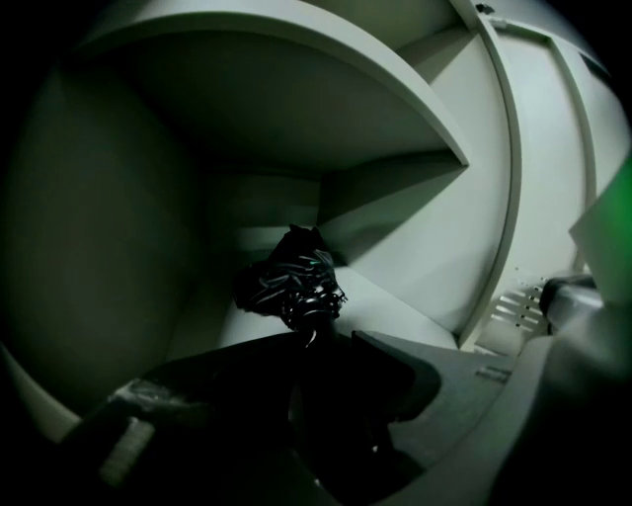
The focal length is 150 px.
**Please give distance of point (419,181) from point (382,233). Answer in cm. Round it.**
Around 9 cm

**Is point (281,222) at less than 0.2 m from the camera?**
No

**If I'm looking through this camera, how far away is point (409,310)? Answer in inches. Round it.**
Around 7 in

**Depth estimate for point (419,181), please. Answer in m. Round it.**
Around 0.16 m

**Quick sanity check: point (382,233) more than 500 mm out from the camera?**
No

